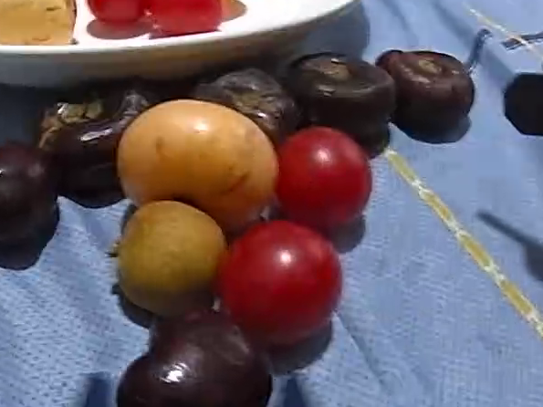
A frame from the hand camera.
**how far and which way, in camera directions (left/right, up/down, forward/back), is the dark chestnut at x=194, y=384 from the yellow fruit at x=197, y=161? Answer in centimetres.**
0.1 cm left / 4.9 cm down / 2.8 cm back

**Is the yellow fruit at x=197, y=161 too broad to fit between fingers with a 1 cm opening?**
yep

